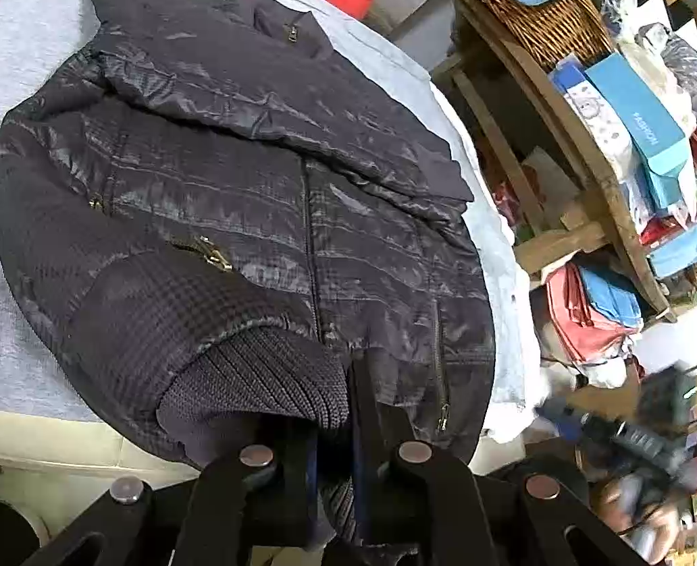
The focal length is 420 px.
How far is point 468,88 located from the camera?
122.5 centimetres

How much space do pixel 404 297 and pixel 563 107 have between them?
2.054 feet

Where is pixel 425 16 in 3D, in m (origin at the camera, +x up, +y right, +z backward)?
(0.853, 0.259, -1.120)

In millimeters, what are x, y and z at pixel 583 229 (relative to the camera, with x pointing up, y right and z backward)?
(117, 542, -841)

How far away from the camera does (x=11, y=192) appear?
152 mm

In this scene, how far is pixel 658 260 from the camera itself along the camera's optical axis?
3.741ft

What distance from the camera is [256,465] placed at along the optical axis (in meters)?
0.08

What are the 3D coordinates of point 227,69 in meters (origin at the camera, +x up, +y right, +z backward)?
(0.177, -0.098, -0.300)

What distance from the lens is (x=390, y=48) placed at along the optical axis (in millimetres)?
848

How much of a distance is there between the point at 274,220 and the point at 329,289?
0.07 metres

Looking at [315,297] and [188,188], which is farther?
[315,297]

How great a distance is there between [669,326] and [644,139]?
2.09 meters

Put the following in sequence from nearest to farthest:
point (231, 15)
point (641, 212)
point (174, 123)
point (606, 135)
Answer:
point (174, 123) < point (231, 15) < point (606, 135) < point (641, 212)

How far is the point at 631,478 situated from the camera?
27.2 cm

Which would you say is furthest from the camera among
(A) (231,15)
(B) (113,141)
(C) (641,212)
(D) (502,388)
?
(C) (641,212)

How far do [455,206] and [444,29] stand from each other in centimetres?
101.3

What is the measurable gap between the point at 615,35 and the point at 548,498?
41.18 inches

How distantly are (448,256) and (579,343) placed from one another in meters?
1.02

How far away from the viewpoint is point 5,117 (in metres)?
0.17

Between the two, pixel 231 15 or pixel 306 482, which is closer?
pixel 306 482

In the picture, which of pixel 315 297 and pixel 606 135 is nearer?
pixel 315 297

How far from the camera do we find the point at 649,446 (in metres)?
0.26

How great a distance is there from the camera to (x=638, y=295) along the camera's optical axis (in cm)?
140.3
